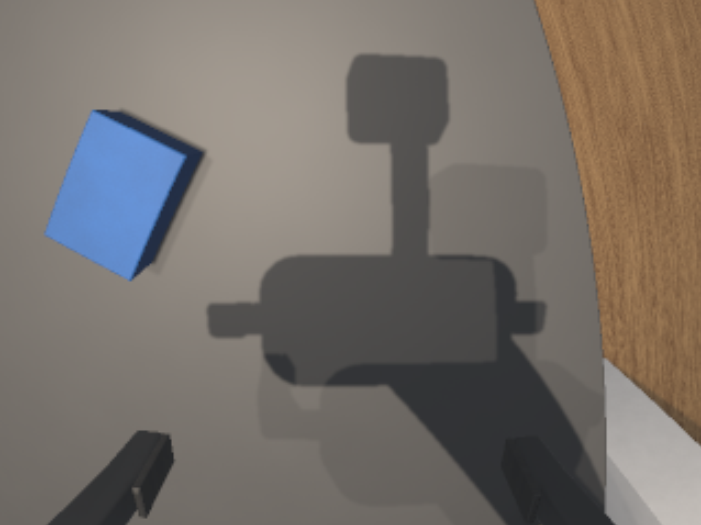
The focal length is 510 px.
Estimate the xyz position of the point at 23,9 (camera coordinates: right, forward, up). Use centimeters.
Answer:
(-18.2, 22.1, 14.7)

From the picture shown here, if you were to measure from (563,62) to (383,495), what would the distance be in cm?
117.2

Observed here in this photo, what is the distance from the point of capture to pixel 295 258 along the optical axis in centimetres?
27.1

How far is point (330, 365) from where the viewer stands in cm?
28.9

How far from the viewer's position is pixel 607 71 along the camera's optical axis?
114.7 cm

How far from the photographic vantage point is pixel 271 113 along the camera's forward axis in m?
0.250

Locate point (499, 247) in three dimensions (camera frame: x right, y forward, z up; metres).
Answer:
(0.084, 0.278, 0.009)

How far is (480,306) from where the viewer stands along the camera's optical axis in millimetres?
286

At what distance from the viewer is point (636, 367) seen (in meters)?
1.381

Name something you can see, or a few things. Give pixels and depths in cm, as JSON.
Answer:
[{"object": "box", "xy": [121, 192], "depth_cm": 21.8}]

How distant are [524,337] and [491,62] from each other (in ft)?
0.525

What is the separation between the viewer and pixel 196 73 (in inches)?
9.51

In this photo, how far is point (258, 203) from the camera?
0.859ft
